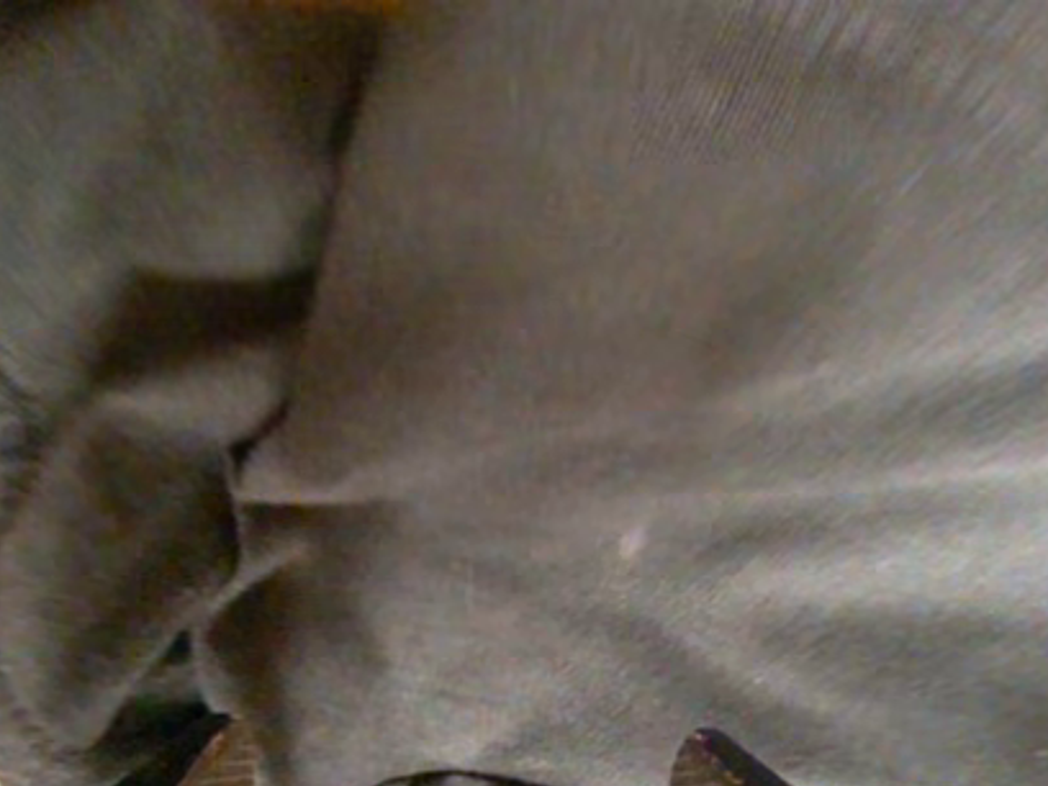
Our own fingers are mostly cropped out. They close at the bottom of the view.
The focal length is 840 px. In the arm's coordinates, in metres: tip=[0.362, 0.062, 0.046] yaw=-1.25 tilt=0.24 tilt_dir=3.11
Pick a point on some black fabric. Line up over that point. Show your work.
Black fabric: pixel (622, 371)
Going straight down, the gripper lands at: (491, 463)
Gap right in the image ≈ 0.020 m
Gap up in the image ≈ 0.019 m
Image right, in the arm's axes = (cos(yaw), sin(yaw)) = (cos(-1.25), sin(-1.25)) = (0.315, -0.949)
Image up, in the arm's axes = (-sin(yaw), cos(yaw)) = (0.949, 0.315)
Move = gap right × image right + gap up × image up = 0.020 × (0.315, -0.949) + 0.019 × (0.949, 0.315) = (0.024, -0.013) m
New position = tip + move = (0.362, 0.062) + (0.024, -0.013) = (0.386, 0.049) m
Length of the move = √(0.024² + (-0.013)²) = 0.027 m
Lined up already (within 0.02 m)? 0.027 ≥ 0.02, so no
